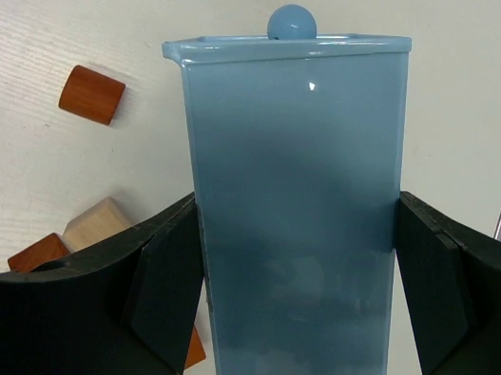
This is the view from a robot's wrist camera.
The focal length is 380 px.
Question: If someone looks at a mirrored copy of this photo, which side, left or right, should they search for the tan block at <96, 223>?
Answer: right

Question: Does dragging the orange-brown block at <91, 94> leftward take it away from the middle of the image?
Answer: yes

